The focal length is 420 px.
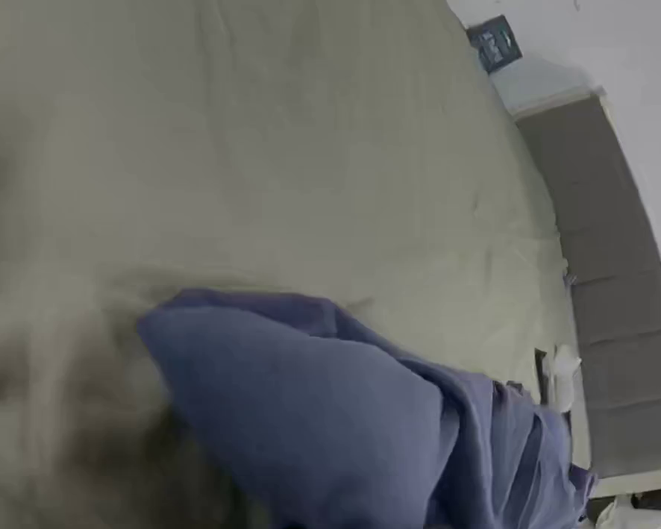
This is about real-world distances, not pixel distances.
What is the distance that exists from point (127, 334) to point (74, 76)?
7.3 centimetres

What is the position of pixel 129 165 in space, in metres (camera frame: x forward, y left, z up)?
(0.109, 0.055, 0.029)

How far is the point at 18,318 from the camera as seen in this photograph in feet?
0.243

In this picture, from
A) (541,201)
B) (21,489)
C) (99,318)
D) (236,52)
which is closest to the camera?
(21,489)

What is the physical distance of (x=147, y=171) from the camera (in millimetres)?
113

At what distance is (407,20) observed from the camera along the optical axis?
0.432 meters

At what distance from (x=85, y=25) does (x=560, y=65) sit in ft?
4.748

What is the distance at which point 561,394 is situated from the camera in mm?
694

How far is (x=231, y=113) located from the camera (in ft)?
0.491

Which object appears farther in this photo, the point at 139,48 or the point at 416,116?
the point at 416,116

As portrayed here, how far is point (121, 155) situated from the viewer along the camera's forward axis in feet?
0.352

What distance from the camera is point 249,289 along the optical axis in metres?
0.134

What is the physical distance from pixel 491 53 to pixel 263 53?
4.072 ft

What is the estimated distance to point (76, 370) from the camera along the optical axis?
0.083m

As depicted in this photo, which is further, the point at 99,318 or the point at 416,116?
the point at 416,116

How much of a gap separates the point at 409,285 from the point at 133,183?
167 millimetres

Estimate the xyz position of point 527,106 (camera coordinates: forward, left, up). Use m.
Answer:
(1.299, -0.650, 0.566)

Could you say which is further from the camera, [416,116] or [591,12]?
[591,12]

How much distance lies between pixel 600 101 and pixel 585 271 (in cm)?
62.7

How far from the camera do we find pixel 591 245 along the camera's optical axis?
0.977 meters

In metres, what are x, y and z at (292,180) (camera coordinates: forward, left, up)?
(0.171, 0.015, 0.034)

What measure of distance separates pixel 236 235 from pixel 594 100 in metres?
1.445

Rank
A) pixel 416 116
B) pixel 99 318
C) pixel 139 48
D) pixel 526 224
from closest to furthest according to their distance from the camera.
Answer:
1. pixel 99 318
2. pixel 139 48
3. pixel 416 116
4. pixel 526 224
